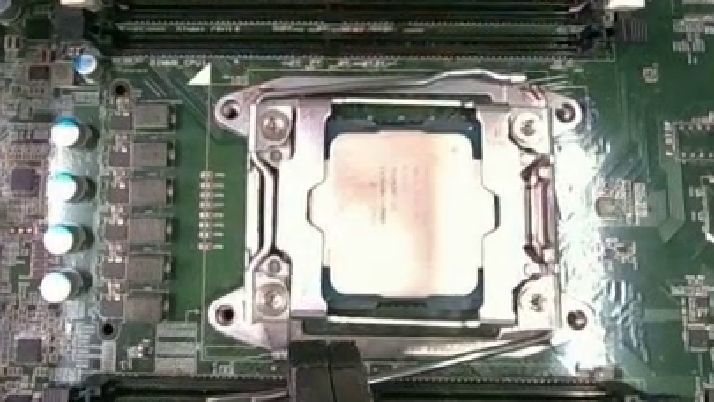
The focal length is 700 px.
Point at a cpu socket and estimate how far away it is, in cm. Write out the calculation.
Pixel: (401, 193)
Edges: (246, 209), (557, 217)
Apparent size = sqrt((557 - 246)^2 + (217 - 209)^2) = 311 px
True size: about 8.3 cm
Distance from the camera = focal length * true size / apparent size = 700 * 8.3 / 311 = 18.7 cm
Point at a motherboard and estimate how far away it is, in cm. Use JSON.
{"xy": [515, 148], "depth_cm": 18.8}
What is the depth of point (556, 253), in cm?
18.6
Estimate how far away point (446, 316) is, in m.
0.183
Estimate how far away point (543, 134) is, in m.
0.190
